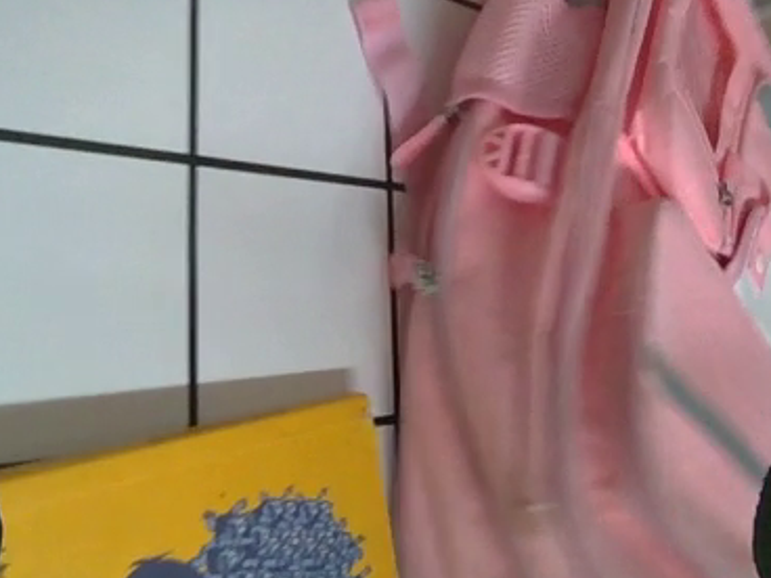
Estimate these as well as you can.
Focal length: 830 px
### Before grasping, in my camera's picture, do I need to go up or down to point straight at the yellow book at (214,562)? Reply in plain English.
To face the yellow book at (214,562) head-on, the arm should shift in its camera frame down.

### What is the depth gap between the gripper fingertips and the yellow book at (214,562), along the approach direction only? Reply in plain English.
The remaining forward travel before the fingers are even with the yellow book at (214,562) is 11.5 centimeters.

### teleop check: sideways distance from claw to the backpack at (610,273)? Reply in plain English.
Lining my fingers up with the backpack takes a sideways move of 10.0 centimeters right.

